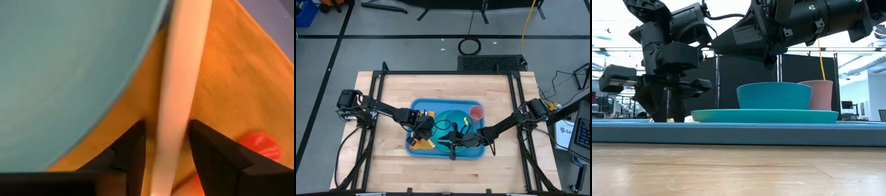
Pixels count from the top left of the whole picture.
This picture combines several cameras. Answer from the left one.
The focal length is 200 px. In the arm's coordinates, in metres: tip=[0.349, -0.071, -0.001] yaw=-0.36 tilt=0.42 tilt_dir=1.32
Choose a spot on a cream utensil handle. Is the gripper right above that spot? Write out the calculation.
Cream utensil handle: pixel (186, 52)
Spot straight below the gripper: (165, 126)
Gap right in the picture ~ 0.008 m
Gap up in the picture ~ 0.035 m
Picture right, in the arm's axes = (cos(yaw), sin(yaw)) = (cos(-0.36), sin(-0.36)) = (0.936, -0.352)
Picture up, in the arm's axes = (-sin(yaw), cos(yaw)) = (0.352, 0.936)
Move = gap right * picture right + gap up * picture up = 0.008 * (0.936, -0.352) + 0.035 * (0.352, 0.936) = (0.020, 0.030) m
Target = tip + move = (0.349, -0.071) + (0.020, 0.030) = (0.369, -0.041) m
Distance to move = sqrt(0.020**2 + 0.030**2) = 0.036 m
Lined up (within 0.02 m)? 0.036 >= 0.02, so no
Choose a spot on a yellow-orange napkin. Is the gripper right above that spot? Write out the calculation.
Yellow-orange napkin: pixel (244, 96)
Spot straight below the gripper: (165, 126)
Gap right in the picture ~ 0.041 m
Gap up in the picture ~ 0.016 m
Picture right, in the arm's axes = (cos(yaw), sin(yaw)) = (cos(-0.36), sin(-0.36)) = (0.936, -0.352)
Picture up, in the arm's axes = (-sin(yaw), cos(yaw)) = (0.352, 0.936)
Move = gap right * picture right + gap up * picture up = 0.041 * (0.936, -0.352) + 0.016 * (0.352, 0.936) = (0.044, 0.001) m
Target = tip + move = (0.349, -0.071) + (0.044, 0.001) = (0.393, -0.070) m
Distance to move = sqrt(0.044**2 + 0.001**2) = 0.044 m
Lined up (within 0.02 m)? 0.044 >= 0.02, so no
